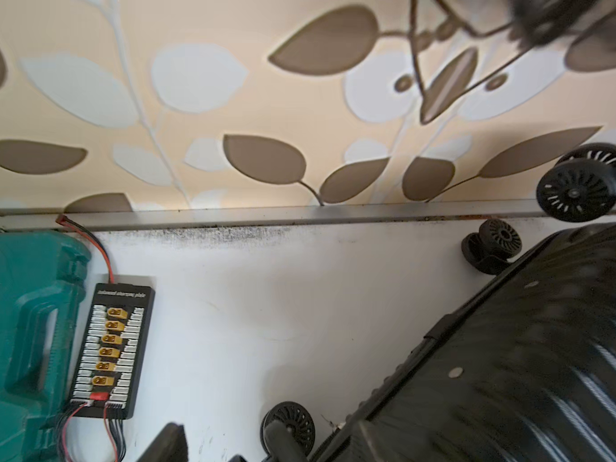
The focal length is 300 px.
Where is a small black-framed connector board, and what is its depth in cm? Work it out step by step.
Position in the image: (105, 383)
Opposite edges: (80, 345), (143, 357)
Span in pixels = sqrt((143 - 80)^2 + (357 - 345)^2) = 64 px
Physical span ≈ 7.1 cm
Depth = focal length * physical span / span in pixels = 300 * 7.1 / 64 = 33.3 cm
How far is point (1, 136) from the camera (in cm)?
29.6
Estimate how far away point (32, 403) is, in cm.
28.8
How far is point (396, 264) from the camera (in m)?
0.404
